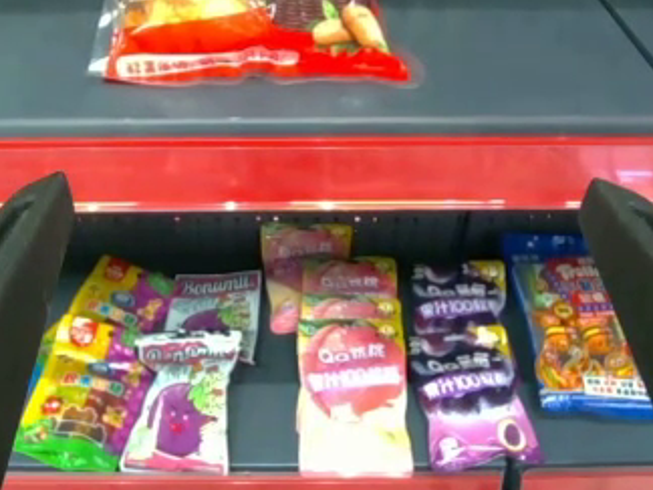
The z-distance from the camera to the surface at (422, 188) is 363 mm.
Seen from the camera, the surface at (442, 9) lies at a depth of 462 mm.
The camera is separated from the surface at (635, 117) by 373 mm.
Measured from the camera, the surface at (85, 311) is 731 mm away.
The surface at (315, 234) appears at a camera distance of 820 mm.
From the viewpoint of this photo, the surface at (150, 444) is 638 mm away.
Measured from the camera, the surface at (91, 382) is 683 mm away.
